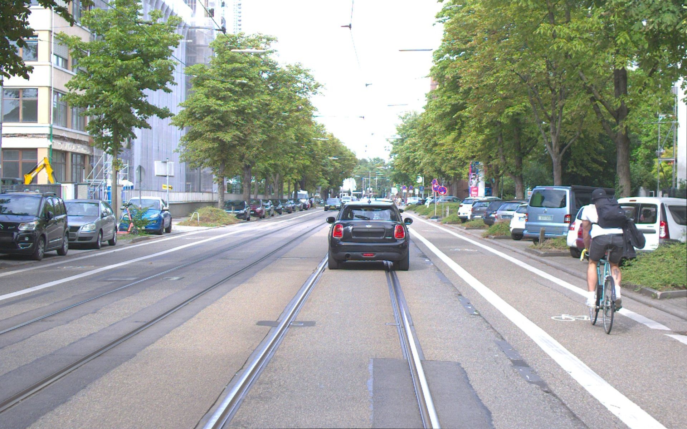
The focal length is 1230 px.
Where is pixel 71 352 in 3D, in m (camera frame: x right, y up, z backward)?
(-2.60, -1.36, -11.81)

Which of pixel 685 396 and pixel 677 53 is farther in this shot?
pixel 677 53

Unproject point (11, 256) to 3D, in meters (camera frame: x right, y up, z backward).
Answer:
(-7.85, -1.10, -29.20)

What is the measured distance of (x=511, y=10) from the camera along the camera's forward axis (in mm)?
40567

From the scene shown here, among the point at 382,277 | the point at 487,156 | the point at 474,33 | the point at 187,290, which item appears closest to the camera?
the point at 187,290

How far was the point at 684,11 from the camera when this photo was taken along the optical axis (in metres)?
20.7

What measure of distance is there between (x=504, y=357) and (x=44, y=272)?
1451 cm

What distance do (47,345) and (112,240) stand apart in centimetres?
2462

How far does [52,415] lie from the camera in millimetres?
8391

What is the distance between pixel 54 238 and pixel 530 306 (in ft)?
51.6

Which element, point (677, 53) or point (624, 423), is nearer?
point (624, 423)

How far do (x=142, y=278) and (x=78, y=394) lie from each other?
12954 millimetres

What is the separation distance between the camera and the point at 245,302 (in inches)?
683

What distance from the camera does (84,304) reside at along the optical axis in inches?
670

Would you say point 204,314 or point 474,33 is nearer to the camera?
point 204,314

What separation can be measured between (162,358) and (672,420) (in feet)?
15.7

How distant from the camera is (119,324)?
47.9 feet

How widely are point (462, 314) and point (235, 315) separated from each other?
3.07m

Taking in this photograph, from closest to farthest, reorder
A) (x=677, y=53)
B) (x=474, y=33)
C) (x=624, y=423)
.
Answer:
(x=624, y=423) < (x=677, y=53) < (x=474, y=33)

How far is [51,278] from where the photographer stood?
22.7m

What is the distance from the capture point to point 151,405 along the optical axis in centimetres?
878

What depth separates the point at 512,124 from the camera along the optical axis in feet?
206

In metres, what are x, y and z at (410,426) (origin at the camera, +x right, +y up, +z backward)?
(0.46, -1.42, -8.11)
